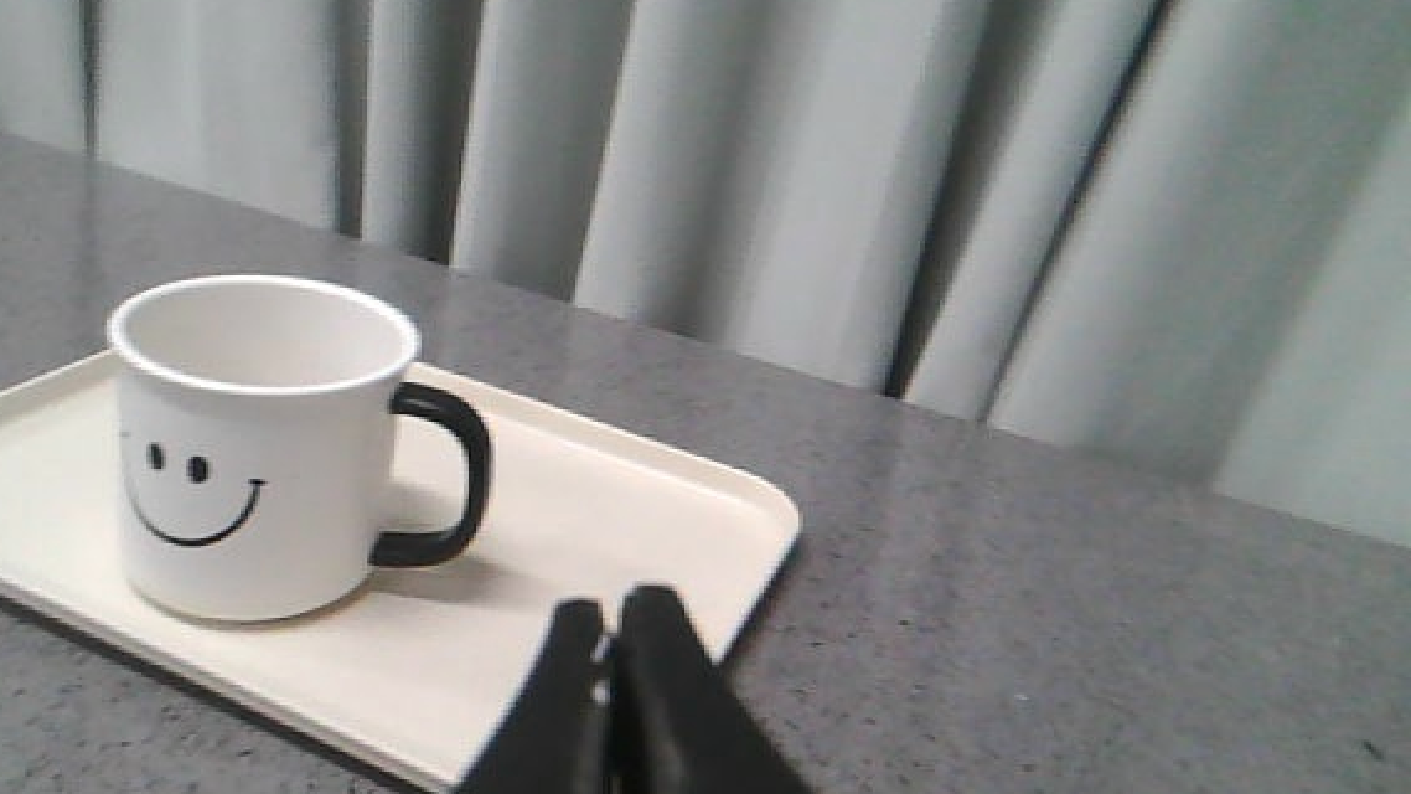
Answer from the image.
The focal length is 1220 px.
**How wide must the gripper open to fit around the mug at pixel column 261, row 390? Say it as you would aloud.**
Eleven centimetres

